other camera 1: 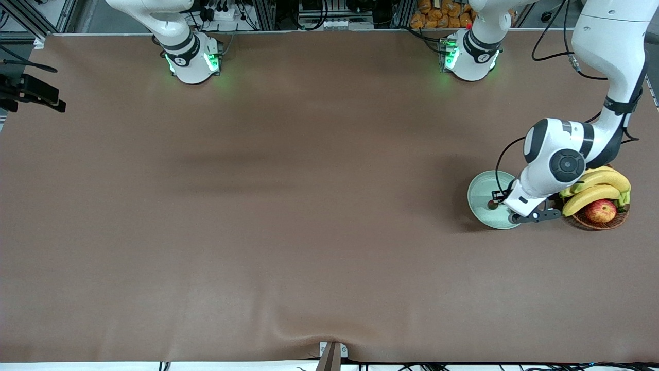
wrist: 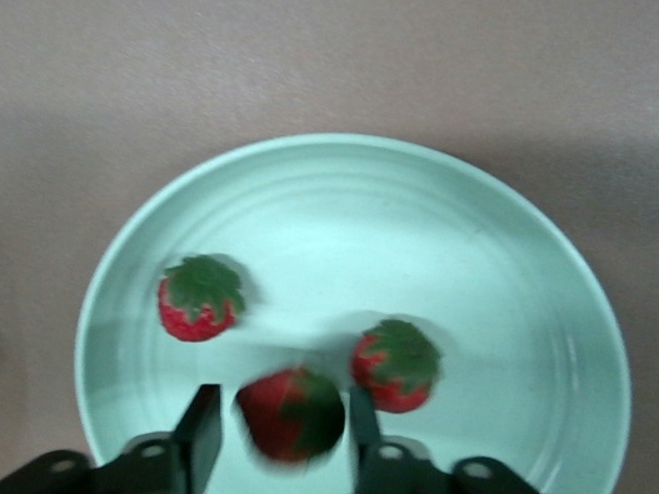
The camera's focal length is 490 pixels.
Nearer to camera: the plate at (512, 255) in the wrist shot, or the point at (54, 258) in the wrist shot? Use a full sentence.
Of the plate at (512, 255) in the wrist shot and the point at (54, 258) in the wrist shot, the lower depth value goes to the plate at (512, 255) in the wrist shot.

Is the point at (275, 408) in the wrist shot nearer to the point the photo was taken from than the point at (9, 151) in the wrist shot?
yes

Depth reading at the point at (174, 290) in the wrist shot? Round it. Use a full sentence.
The distance from the camera to the point at (174, 290) in the wrist shot is 17 cm.

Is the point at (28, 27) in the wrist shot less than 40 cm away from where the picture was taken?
yes

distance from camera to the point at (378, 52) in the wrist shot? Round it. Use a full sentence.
The camera sees the point at (378, 52) in the wrist shot at a depth of 17 cm.

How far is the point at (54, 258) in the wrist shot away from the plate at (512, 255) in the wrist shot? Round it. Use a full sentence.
A string stretched from the point at (54, 258) in the wrist shot to the plate at (512, 255) in the wrist shot would measure 18 cm.

